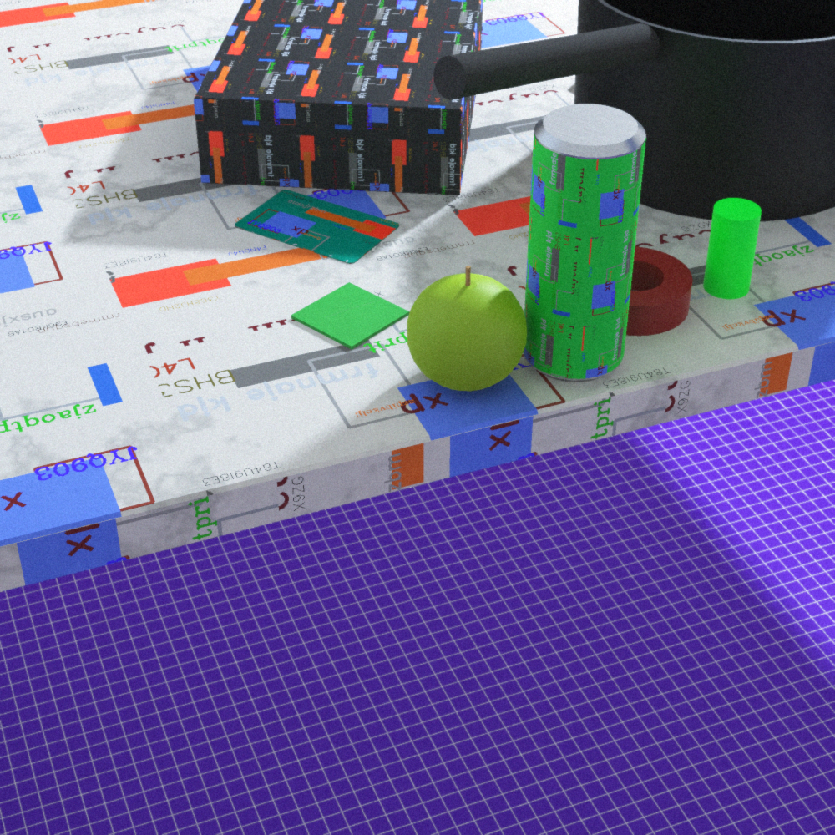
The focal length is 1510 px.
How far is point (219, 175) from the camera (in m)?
0.946
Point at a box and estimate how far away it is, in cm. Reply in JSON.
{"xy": [338, 96], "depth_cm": 91.8}
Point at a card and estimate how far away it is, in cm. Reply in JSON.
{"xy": [317, 225], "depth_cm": 90.6}
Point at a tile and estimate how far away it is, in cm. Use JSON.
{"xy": [350, 315], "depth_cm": 82.5}
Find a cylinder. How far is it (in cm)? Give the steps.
Position in the image: (731, 248)
Edge pixels: (723, 298), (739, 198)
Size in the image = sqrt((739 - 723)**2 + (298 - 198)**2) = 101 px
Actual size ~ 5.6 cm
Depth = focal length * actual size / size in the image = 1510 * 5.6 / 101 = 83.7 cm
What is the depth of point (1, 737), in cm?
158.8
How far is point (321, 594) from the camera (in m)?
1.764
